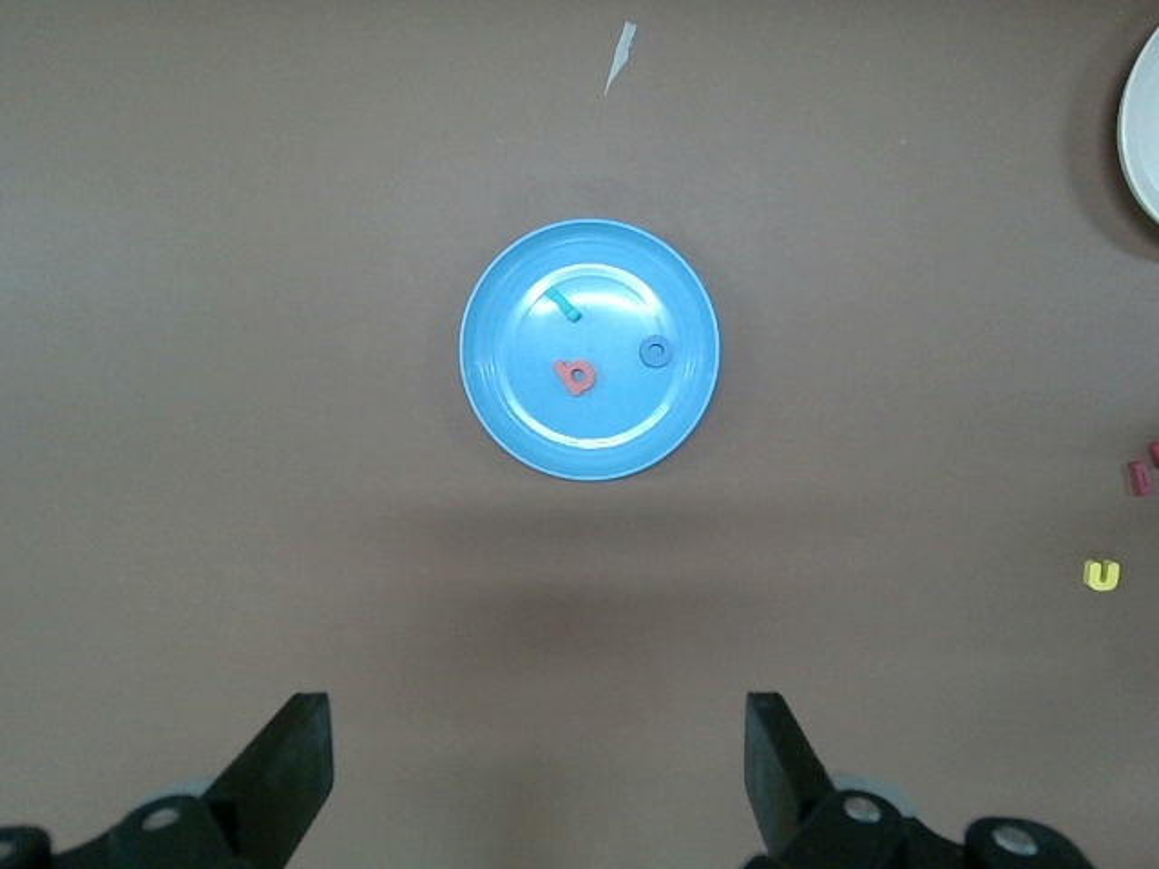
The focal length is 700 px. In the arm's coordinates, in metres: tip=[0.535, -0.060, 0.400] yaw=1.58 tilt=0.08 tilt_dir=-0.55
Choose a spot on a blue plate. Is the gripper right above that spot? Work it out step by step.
Blue plate: at (527, 388)
Going straight down, the gripper lands at: (594, 442)
Offset right in the picture: about -0.052 m
Offset up in the picture: about 0.043 m
Picture right, in the arm's axes = (cos(yaw), sin(yaw)) = (cos(1.58), sin(1.58)) = (-0.009, 1.000)
Picture up, in the arm's axes = (-sin(yaw), cos(yaw)) = (-1.000, -0.009)
Move = offset right * picture right + offset up * picture up = -0.052 * (-0.009, 1.000) + 0.043 * (-1.000, -0.009) = (-0.043, -0.052) m
Goal = tip + move = (0.535, -0.060) + (-0.043, -0.052) = (0.492, -0.112) m
Distance to move = sqrt((-0.043)^2 + (-0.052)^2) = 0.067 m
Lined up (within 0.02 m)? 0.067 >= 0.02, so no
